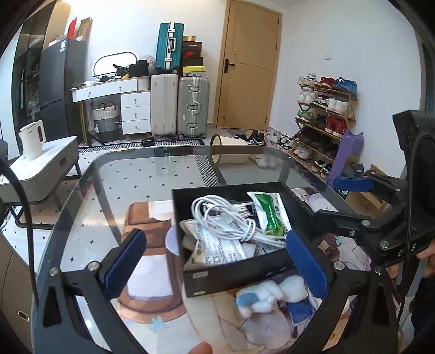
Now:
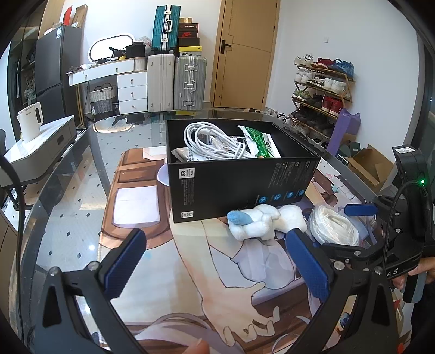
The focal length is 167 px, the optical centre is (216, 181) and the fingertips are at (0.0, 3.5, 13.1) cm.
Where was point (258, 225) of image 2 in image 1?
[263, 305]
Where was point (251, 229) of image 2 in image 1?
[257, 307]
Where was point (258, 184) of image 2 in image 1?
[266, 265]
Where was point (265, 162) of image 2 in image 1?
[273, 254]
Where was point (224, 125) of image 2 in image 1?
[233, 191]
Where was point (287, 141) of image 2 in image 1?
[295, 204]
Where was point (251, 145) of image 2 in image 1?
[261, 214]
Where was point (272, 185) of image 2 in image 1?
[278, 264]
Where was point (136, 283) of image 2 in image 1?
[153, 350]
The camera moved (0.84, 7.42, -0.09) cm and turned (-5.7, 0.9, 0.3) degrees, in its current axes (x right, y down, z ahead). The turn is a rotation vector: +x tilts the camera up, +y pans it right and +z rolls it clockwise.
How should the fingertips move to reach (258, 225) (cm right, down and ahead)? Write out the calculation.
Match in image 1: (263, 305)
Lens distortion: too large to triangulate
Estimated depth ≈ 14.6 cm
Right of the camera ≈ 3.8 cm
Down from the camera ≈ 4.1 cm
Offset = (right, down, depth) - fingertips = (3.8, 4.1, 14.6) - (0.0, 3.5, 13.1) = (3.8, 0.6, 1.5) cm
If I closed now, would that point be between the fingertips? maybe
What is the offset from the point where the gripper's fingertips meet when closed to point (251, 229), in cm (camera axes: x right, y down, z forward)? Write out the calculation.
Match in image 1: (257, 307)
Lens distortion: too large to triangulate
Estimated depth ≈ 14.8 cm
Right of the camera ≈ 3.2 cm
Down from the camera ≈ 4.5 cm
Offset = (right, down, depth) - fingertips = (3.2, 4.5, 14.8) - (0.0, 3.5, 13.1) = (3.2, 1.0, 1.7) cm
If I closed now, would that point be between the fingertips? maybe
